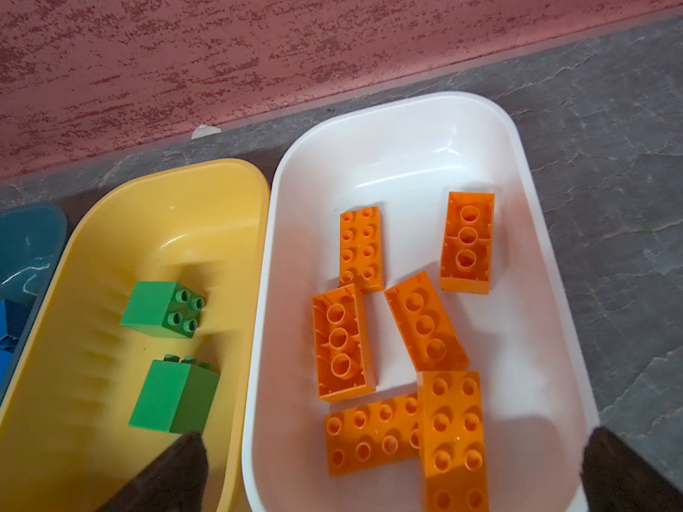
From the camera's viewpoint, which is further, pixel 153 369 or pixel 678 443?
pixel 153 369

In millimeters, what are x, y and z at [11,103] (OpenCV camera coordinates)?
(-344, -153, 449)

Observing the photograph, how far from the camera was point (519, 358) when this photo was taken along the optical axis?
227mm

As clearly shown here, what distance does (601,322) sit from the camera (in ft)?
0.72

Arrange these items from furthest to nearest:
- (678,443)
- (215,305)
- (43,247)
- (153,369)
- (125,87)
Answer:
(125,87), (43,247), (215,305), (153,369), (678,443)

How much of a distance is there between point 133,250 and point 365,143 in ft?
0.70

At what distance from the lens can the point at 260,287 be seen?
237 mm

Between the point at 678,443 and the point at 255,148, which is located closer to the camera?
the point at 678,443

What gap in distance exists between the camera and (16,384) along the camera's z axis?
0.887ft

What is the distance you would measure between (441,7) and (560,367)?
30.4cm

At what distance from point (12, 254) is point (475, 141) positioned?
1.400 feet

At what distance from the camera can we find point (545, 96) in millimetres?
302

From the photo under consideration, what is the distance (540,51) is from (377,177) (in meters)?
0.19

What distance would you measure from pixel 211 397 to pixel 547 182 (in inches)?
11.07

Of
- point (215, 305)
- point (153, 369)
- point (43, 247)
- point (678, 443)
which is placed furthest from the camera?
point (43, 247)

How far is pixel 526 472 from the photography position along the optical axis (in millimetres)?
201

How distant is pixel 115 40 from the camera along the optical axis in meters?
0.38

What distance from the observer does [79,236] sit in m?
0.32

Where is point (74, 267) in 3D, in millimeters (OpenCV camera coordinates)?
(-193, 7, 311)

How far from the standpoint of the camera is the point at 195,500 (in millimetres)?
99

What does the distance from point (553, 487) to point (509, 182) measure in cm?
15.6

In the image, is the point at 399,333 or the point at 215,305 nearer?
the point at 399,333

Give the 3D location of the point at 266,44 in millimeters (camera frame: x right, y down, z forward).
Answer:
(-70, -191, 374)
